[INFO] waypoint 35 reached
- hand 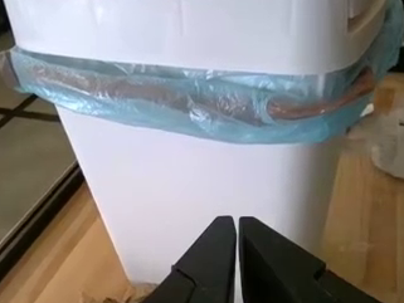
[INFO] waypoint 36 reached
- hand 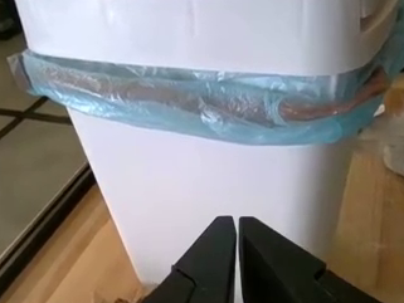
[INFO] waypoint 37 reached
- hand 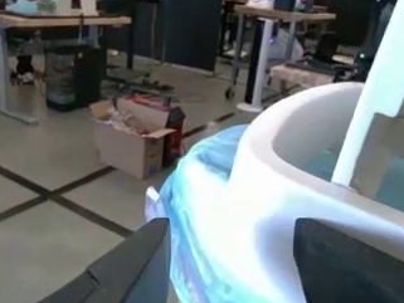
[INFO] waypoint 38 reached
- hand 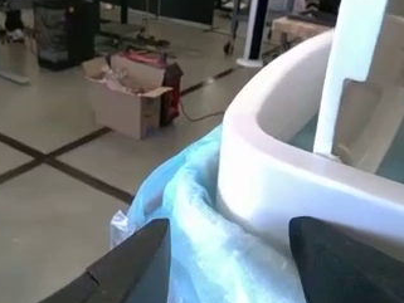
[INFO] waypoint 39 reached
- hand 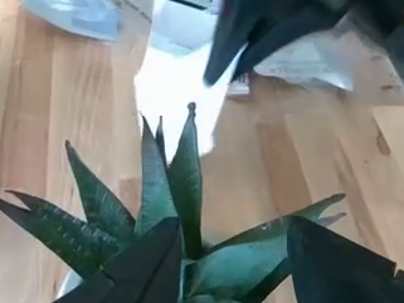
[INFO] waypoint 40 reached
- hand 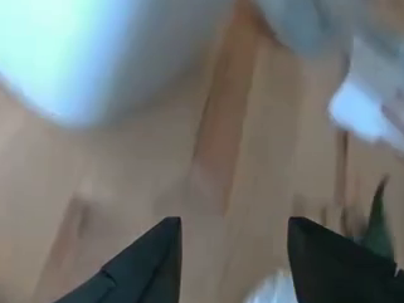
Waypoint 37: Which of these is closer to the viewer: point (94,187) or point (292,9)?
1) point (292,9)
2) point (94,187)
2) point (94,187)
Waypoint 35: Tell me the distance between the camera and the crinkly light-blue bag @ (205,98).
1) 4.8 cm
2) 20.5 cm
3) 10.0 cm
2) 20.5 cm
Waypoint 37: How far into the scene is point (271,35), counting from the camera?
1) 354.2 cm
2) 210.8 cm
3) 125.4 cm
1) 354.2 cm
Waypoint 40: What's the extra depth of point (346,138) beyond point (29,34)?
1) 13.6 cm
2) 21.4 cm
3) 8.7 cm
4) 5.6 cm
1) 13.6 cm
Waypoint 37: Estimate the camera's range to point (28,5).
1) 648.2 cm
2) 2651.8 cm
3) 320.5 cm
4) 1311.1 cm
3) 320.5 cm
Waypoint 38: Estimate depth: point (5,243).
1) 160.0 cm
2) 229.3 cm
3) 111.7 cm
1) 160.0 cm
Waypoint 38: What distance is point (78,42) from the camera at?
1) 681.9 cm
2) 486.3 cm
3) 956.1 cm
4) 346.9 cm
4) 346.9 cm
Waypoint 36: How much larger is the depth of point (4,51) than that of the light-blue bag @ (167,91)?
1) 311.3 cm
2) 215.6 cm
1) 311.3 cm
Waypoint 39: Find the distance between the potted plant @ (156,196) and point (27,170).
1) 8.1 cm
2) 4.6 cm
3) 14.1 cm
3) 14.1 cm
